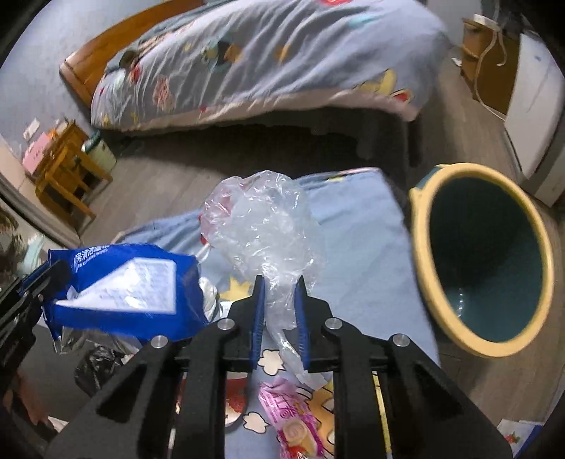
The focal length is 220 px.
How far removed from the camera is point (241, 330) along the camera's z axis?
0.247ft

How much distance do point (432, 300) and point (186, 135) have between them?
1.13 metres

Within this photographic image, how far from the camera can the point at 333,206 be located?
267mm

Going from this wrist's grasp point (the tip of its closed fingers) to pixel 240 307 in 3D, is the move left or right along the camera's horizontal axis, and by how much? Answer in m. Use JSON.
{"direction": "left", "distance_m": 0.018}

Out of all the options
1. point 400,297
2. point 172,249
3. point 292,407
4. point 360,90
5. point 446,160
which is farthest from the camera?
point 446,160

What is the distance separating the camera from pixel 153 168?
902mm

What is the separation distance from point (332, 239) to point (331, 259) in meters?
0.03

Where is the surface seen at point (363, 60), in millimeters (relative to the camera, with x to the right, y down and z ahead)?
(114, -232, 209)

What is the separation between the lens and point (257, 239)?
0.12 metres

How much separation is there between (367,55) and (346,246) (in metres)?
0.26

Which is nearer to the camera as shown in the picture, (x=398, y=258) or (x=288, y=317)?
(x=288, y=317)

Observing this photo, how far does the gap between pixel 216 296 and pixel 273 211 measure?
0.18m

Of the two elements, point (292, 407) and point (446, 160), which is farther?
point (446, 160)

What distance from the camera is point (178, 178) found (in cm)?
78.8

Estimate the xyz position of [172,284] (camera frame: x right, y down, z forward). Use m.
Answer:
(-0.066, 0.032, 0.120)

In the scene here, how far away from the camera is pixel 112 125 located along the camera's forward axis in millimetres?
944

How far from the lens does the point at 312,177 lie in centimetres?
29.6

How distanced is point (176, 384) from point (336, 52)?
39.2 cm

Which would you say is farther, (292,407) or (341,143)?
(341,143)

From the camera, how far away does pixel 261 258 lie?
0.387 ft

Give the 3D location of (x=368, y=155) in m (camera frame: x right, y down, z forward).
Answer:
(0.195, -0.168, 0.430)

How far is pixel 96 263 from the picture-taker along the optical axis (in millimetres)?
118

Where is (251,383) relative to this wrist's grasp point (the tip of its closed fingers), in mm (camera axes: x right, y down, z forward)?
(-31, 129, 64)

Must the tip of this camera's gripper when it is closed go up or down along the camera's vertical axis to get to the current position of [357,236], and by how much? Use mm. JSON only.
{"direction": "up", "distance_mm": 31}

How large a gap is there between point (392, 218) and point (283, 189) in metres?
0.18

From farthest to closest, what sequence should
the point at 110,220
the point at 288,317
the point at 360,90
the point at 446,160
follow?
the point at 110,220 > the point at 446,160 > the point at 360,90 > the point at 288,317

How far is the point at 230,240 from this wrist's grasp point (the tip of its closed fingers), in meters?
0.04
